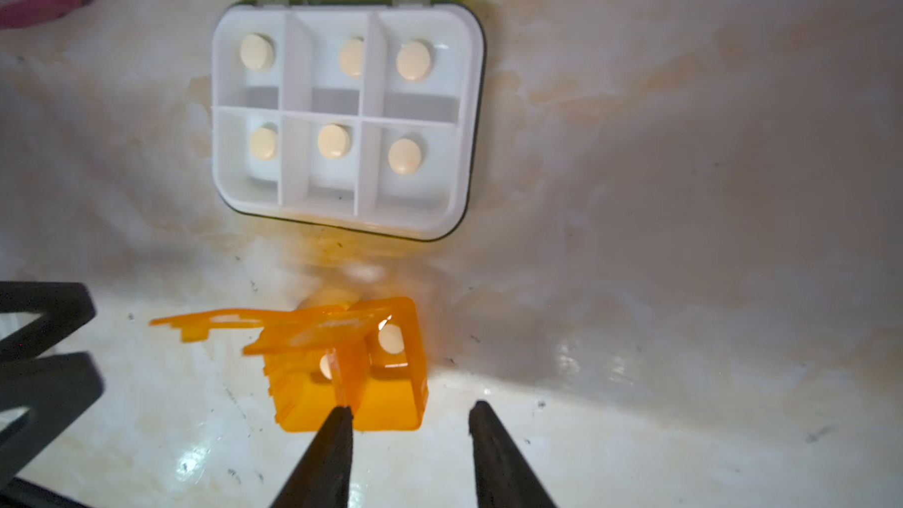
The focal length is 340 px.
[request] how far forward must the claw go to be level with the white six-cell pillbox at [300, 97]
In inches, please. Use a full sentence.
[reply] In the gripper's forward direction, the gap from the tips to the white six-cell pillbox at [300, 97] measures 2.6 in.
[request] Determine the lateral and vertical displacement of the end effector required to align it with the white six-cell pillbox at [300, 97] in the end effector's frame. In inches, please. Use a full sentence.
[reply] To center the white six-cell pillbox at [300, 97] on the tool axis, the gripper moves 1.6 in to the left and 3.0 in up.
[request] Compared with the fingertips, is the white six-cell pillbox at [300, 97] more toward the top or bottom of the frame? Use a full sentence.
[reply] The white six-cell pillbox at [300, 97] is nearer the top of the frame than the fingertips.
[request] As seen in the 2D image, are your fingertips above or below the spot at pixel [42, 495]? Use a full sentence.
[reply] In the 2D image, the fingertips are above the spot at pixel [42, 495].
